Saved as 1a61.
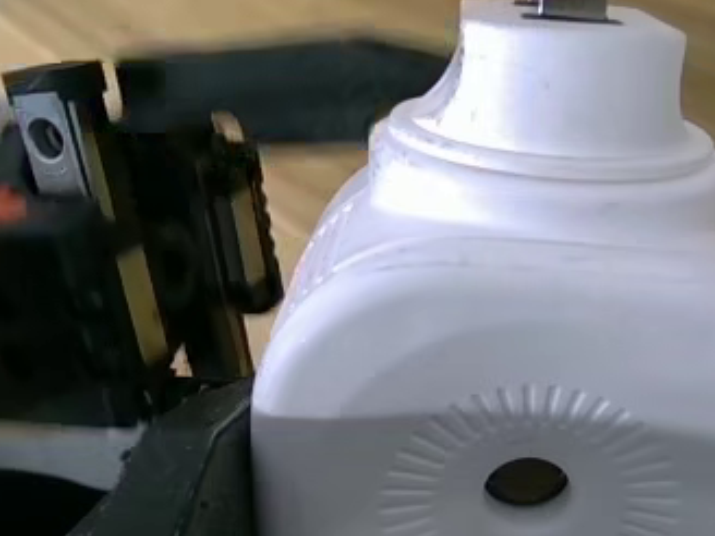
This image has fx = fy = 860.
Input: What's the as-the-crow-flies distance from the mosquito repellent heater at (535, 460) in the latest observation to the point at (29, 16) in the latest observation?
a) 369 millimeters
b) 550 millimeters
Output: b) 550 millimeters
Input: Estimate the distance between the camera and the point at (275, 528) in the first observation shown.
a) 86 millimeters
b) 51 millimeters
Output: a) 86 millimeters
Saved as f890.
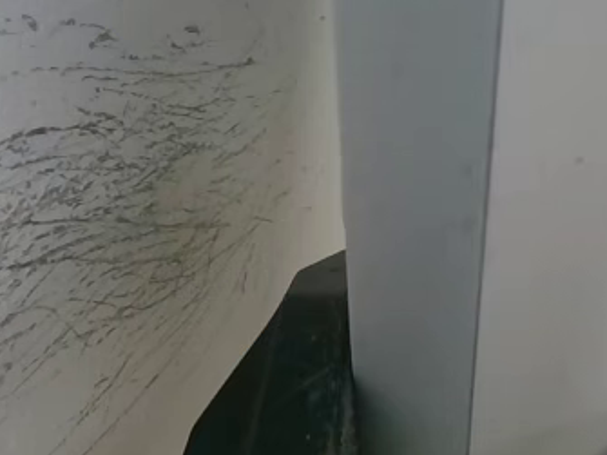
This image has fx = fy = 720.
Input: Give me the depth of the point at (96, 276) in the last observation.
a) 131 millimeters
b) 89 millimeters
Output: a) 131 millimeters
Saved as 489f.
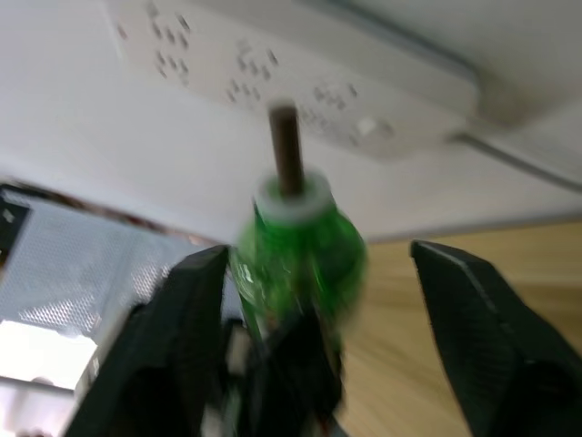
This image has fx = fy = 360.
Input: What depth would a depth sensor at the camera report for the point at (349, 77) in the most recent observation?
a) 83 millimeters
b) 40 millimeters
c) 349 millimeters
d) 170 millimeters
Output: d) 170 millimeters
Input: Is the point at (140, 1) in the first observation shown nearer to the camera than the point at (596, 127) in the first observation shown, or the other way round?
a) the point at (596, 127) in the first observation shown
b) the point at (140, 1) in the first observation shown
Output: a) the point at (596, 127) in the first observation shown
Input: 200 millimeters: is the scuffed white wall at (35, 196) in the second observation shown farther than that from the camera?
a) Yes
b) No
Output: b) No
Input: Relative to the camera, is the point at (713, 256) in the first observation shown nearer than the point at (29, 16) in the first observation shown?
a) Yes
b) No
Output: a) Yes
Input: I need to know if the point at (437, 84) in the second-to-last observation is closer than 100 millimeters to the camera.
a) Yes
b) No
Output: a) Yes
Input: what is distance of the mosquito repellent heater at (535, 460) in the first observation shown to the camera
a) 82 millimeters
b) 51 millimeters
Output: a) 82 millimeters
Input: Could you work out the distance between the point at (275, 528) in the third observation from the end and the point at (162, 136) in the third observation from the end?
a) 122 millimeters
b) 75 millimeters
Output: b) 75 millimeters
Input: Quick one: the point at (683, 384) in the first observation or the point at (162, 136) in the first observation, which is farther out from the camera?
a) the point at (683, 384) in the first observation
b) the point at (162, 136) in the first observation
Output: b) the point at (162, 136) in the first observation
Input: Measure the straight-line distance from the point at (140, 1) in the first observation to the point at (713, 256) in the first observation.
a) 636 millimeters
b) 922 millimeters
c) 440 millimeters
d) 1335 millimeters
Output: c) 440 millimeters
